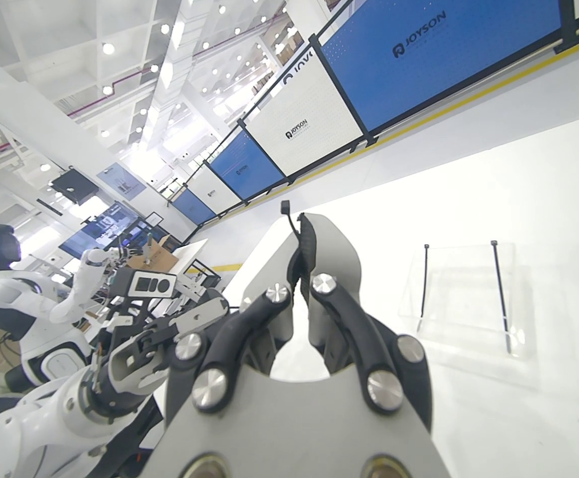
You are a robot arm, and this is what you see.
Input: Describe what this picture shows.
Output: A robot gripper holds a thin black strip over a white surface where a clear plate with two black strips lies, with another robot and blue and white partition panels in the background.
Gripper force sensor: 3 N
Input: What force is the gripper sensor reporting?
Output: 3 N
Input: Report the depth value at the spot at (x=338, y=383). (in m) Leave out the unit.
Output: 0.060
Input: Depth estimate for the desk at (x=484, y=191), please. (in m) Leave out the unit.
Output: 0.292
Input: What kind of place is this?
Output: A bright indoor robotics workspace
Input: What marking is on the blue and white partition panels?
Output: They carry a logo with the word JOYSON.
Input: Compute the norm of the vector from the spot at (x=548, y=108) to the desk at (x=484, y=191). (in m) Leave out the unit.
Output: 1.567
